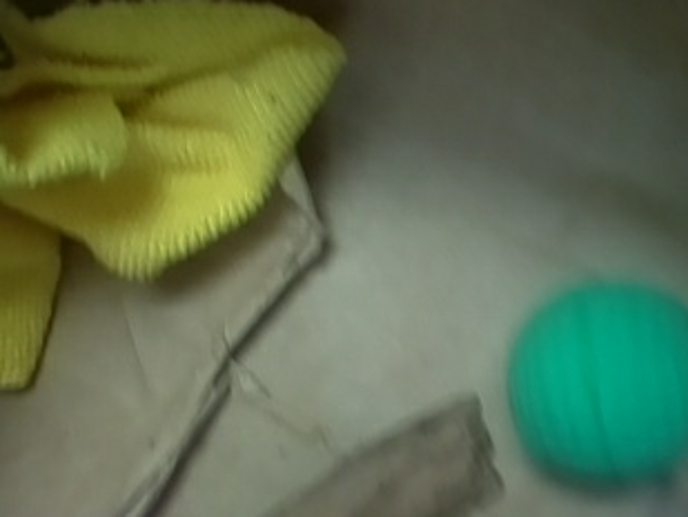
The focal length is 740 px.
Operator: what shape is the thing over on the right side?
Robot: it's round, like a ball.
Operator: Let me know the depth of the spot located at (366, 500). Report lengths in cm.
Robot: About 15.9 cm
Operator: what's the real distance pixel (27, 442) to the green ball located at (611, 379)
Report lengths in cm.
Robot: About 13.8 cm
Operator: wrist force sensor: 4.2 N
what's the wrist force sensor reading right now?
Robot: 4.2 N
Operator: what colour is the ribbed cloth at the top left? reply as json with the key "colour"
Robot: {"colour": "yellow"}
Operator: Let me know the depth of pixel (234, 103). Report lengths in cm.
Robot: About 15.3 cm
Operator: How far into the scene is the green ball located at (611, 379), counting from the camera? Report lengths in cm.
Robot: About 15.0 cm
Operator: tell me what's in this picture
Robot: a ribbed yellow cloth, a green ball and some flat brownish pieces that look like cardboard are lying on a pale surface.
